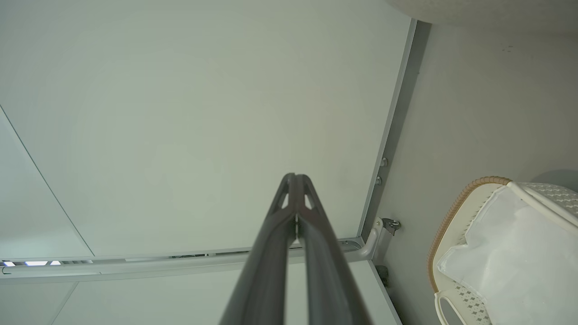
| depth separation pixel x=440, y=215 to pixel x=389, y=246 | 27 centimeters |
| pixel x=457, y=74 to pixel x=240, y=234 dist | 90 centimeters |
| pixel x=212, y=240 observed depth | 92 centimeters |
| pixel x=240, y=234 camera depth | 92 centimeters |
| measured depth of pixel x=239, y=41 | 59 centimeters |
